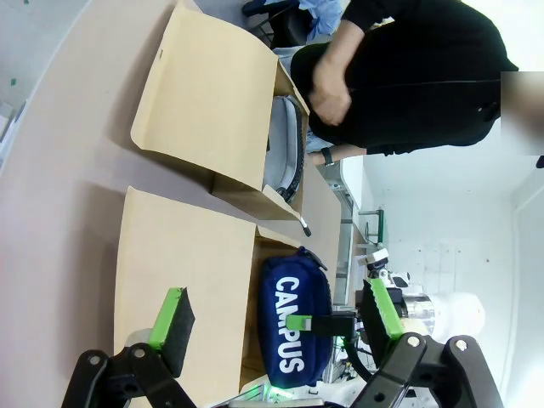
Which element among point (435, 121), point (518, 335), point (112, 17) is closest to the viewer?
point (112, 17)

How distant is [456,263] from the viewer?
334.3cm

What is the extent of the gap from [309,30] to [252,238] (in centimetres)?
207.1

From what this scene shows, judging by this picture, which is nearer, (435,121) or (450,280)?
(435,121)

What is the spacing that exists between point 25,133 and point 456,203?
421.3 centimetres

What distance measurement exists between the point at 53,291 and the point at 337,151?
2.821ft

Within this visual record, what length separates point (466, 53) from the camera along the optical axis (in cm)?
55.0

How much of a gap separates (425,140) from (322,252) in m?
0.488

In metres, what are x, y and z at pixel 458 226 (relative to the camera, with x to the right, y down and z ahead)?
(2.384, 0.230, 3.440)

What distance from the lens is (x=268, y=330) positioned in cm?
46.3

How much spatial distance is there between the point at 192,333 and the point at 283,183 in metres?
0.323

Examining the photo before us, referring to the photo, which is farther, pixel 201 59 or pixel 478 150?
pixel 478 150

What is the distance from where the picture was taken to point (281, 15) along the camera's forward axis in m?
1.830

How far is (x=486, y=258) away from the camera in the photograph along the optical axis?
3.196 meters

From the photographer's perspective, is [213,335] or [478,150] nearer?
[213,335]

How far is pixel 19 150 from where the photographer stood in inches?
7.83

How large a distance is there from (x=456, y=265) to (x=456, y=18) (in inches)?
140.58

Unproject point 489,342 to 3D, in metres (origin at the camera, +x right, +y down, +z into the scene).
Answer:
(2.688, 1.653, 2.880)

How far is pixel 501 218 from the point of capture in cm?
322.5

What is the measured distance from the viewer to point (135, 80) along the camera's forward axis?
319 millimetres

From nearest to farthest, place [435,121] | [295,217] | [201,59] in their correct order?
[201,59]
[295,217]
[435,121]

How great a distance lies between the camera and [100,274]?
11.13 inches

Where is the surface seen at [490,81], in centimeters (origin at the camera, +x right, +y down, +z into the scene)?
(51.6, -30.0, 55.1)
